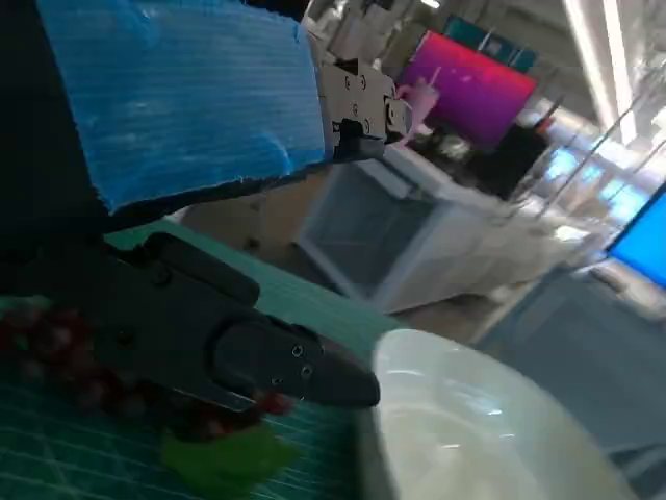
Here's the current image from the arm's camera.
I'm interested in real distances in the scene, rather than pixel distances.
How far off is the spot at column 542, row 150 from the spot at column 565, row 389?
About 1.52 metres
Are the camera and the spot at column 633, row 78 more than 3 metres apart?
Yes
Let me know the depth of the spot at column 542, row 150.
About 2.13 metres
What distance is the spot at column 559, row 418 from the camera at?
About 0.37 metres
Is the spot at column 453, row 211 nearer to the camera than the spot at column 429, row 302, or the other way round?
The spot at column 453, row 211
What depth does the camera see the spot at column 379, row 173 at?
About 2.00 metres
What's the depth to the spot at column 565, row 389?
About 1.00 metres
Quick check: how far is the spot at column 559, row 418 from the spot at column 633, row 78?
About 5.21 metres
